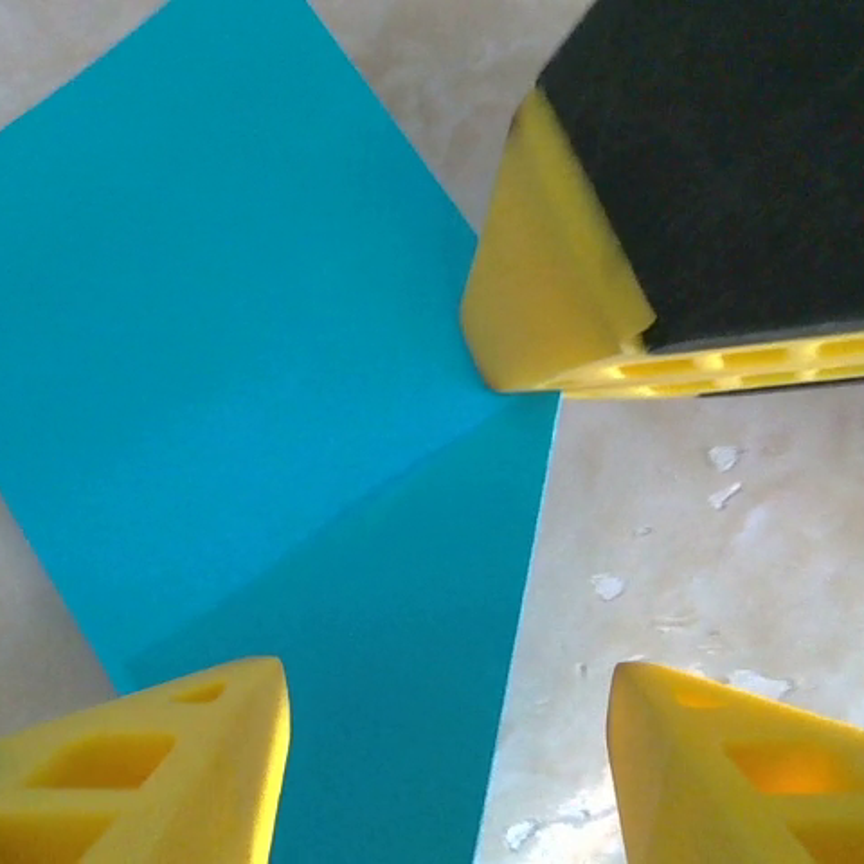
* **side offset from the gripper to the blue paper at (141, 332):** Left: 5.9 centimetres.
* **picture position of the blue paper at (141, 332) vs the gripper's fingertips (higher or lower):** Higher.
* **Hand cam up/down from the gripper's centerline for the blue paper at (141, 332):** Up.
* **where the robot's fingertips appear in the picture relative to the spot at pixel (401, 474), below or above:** Below.
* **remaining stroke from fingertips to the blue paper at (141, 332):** 5.9 centimetres.
